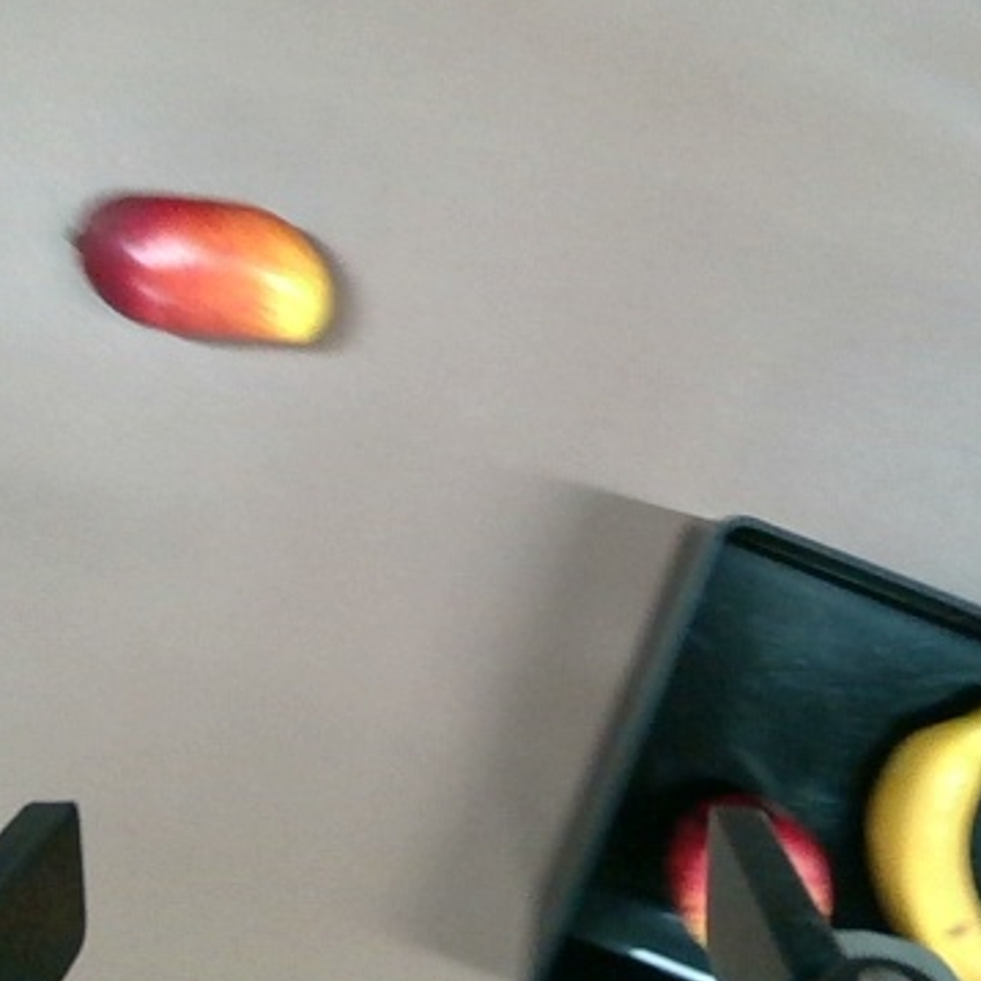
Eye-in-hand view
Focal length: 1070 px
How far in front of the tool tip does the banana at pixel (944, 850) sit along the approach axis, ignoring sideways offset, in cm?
31.0
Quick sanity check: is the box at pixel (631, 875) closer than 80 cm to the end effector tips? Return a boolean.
True
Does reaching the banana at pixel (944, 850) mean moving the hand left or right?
right
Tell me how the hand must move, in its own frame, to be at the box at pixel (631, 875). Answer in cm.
9.6 right, 18.0 down, 35.8 forward
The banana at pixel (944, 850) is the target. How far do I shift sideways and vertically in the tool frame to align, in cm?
23.2 right, 14.5 down
